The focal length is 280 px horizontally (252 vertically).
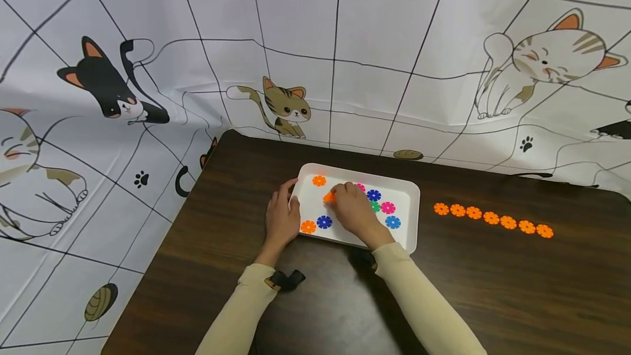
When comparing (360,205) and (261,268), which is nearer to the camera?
(261,268)

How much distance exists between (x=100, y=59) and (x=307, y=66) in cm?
28.6

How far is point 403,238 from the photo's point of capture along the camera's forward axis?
0.603 metres

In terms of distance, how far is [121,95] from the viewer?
1.241ft

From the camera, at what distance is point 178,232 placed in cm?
60.2

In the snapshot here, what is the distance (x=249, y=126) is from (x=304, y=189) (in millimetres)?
212

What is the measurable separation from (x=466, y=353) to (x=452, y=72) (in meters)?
0.427

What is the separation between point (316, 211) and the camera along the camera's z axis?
2.079 feet

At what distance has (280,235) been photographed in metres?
0.527

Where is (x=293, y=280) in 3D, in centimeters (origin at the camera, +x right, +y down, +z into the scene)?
(-4.2, 21.3, 53.2)

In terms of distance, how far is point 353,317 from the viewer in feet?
1.719

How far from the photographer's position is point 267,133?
681 millimetres

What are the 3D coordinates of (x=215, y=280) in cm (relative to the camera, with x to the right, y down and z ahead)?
(-19.2, 21.9, 54.2)

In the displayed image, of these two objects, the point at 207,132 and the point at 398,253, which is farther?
the point at 207,132

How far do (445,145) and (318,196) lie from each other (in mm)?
288

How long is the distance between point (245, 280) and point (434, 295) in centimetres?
29.5

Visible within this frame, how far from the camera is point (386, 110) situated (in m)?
0.496

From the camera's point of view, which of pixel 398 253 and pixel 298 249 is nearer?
pixel 398 253

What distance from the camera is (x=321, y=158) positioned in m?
0.717

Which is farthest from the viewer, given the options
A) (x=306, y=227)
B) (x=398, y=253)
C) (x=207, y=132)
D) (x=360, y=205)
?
(x=207, y=132)

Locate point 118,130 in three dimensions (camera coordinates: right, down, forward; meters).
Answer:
(-0.295, -0.079, 0.419)

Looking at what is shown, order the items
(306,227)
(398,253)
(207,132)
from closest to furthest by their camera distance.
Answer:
(398,253), (306,227), (207,132)

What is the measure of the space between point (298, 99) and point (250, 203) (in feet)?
0.907
